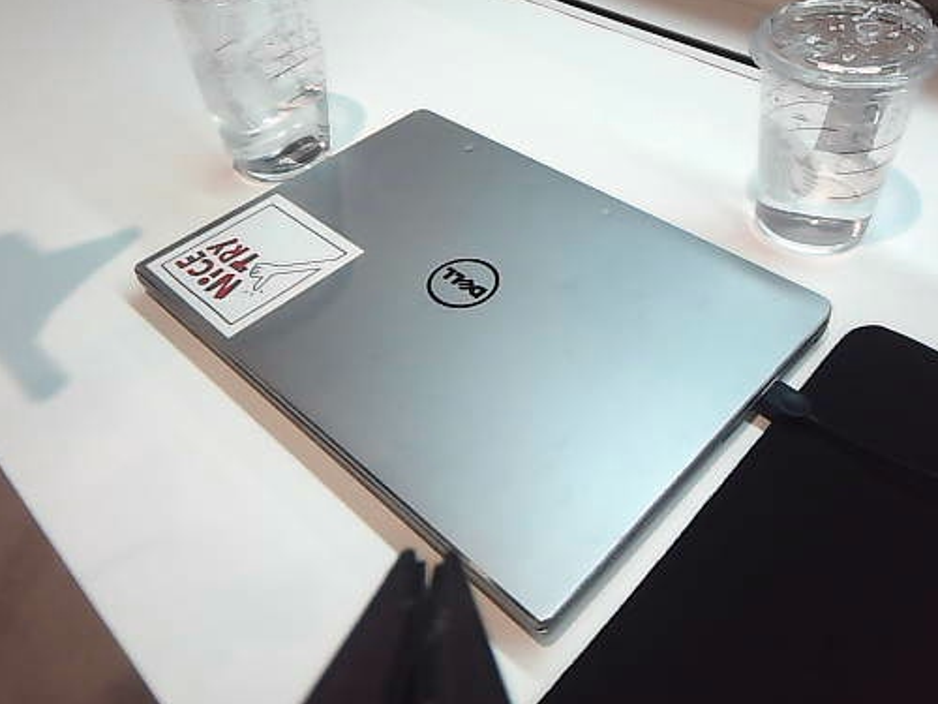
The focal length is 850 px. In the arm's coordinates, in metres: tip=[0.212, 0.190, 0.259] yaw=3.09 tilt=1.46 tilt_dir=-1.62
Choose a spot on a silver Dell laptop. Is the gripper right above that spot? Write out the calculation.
Silver Dell laptop: at (522, 353)
Where the gripper would land: below the image
Error right in the image ≈ 0.002 m
Error up in the image ≈ 0.256 m
Image right, in the arm's axes = (cos(yaw), sin(yaw)) = (cos(3.09), sin(3.09)) = (-0.999, 0.052)
Image up, in the arm's axes = (-sin(yaw), cos(yaw)) = (-0.052, -0.999)
Move = error right · image right + error up · image up = 0.002 · (-0.999, 0.052) + 0.256 · (-0.052, -0.999) = (-0.015, -0.256) m
Goal = tip + move = (0.212, 0.190) + (-0.015, -0.256) = (0.197, -0.066) m
Distance to move = √((-0.015)² + (-0.256)²) = 0.256 m
Lined up (within 0.02 m)? 0.256 ≥ 0.02, so no
